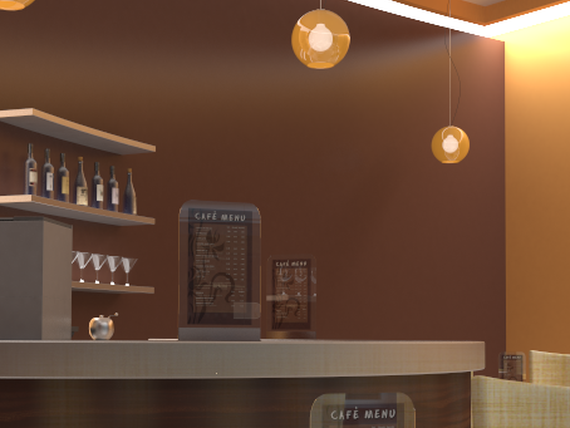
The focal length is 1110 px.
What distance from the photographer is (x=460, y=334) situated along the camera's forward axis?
31.5 feet

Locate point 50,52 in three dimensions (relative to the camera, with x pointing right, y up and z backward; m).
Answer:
(-1.33, 0.92, -6.37)

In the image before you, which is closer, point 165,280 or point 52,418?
point 52,418

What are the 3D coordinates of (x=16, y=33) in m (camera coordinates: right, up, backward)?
(-1.45, 0.97, -6.07)

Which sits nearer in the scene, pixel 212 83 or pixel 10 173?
pixel 10 173

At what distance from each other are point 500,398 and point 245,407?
0.71 m

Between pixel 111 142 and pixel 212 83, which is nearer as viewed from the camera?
pixel 111 142

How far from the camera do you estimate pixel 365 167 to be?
9.02 m

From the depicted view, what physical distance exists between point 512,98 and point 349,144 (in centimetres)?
201

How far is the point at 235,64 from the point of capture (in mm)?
8031

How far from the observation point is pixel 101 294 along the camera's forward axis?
6.70m

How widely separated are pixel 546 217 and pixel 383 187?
62.5 inches

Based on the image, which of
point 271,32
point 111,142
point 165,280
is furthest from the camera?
point 271,32

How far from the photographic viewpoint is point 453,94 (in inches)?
385

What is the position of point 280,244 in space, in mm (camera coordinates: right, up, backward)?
(-34, -226, -8270)

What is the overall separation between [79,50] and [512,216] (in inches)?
189

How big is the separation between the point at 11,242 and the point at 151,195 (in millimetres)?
4154

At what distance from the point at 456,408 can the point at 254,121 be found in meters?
4.67

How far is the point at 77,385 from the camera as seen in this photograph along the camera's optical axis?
9.68 ft

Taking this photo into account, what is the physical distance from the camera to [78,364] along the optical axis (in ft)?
9.54

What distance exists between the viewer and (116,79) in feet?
22.8

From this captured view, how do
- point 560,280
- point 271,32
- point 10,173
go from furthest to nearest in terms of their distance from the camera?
point 560,280, point 271,32, point 10,173

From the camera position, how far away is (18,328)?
3.03 m
